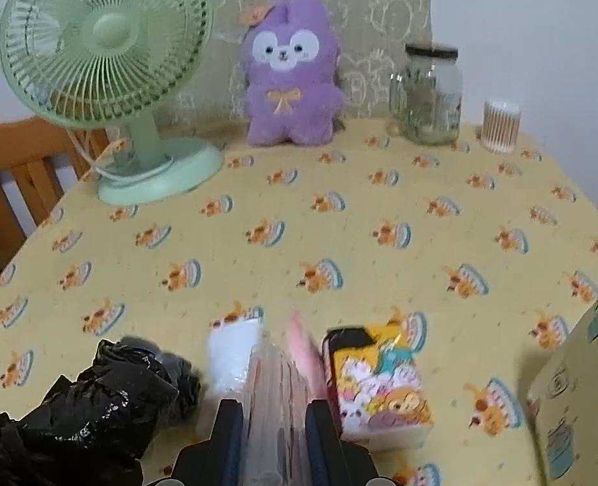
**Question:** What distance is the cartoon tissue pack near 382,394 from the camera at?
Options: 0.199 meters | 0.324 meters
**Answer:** 0.199 meters

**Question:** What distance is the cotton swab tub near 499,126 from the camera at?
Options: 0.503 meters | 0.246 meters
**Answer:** 0.503 meters

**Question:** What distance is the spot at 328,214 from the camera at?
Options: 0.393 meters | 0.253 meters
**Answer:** 0.393 meters

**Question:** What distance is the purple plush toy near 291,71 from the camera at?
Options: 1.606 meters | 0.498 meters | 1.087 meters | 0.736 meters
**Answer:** 0.498 meters

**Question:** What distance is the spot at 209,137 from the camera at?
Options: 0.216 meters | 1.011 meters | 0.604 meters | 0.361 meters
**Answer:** 0.604 meters

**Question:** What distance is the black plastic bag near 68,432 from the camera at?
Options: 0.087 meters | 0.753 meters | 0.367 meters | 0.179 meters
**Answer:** 0.087 meters

